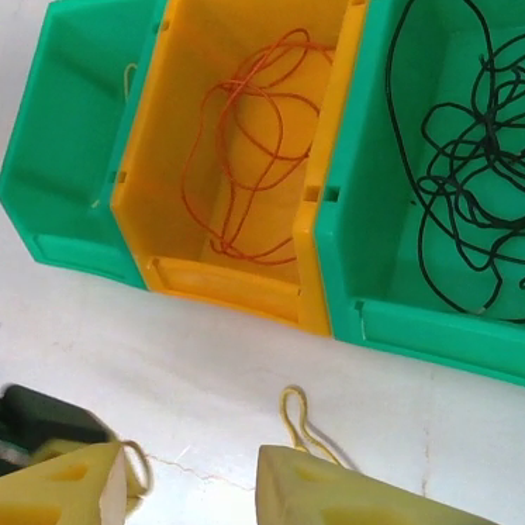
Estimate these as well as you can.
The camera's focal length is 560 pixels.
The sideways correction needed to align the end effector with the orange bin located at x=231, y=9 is 0.9 in right.
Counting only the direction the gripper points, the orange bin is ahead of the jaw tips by 10.9 in.
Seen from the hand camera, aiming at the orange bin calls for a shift up.
